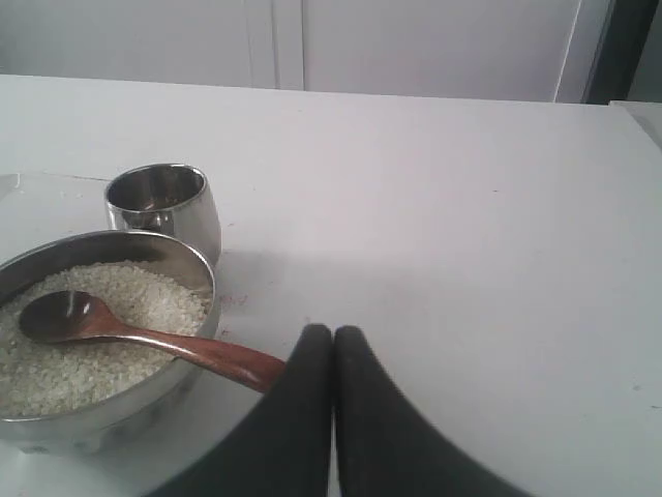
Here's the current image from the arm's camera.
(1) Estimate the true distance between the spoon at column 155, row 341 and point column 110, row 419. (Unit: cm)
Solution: roughly 3.8 cm
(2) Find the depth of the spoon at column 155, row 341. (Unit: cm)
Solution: roughly 23.8 cm
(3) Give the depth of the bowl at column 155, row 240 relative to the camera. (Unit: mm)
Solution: roughly 327 mm
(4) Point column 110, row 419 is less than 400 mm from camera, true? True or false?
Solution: true
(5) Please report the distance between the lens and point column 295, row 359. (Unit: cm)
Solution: roughly 9.5 cm
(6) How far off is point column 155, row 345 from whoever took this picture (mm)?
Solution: roughly 238 mm
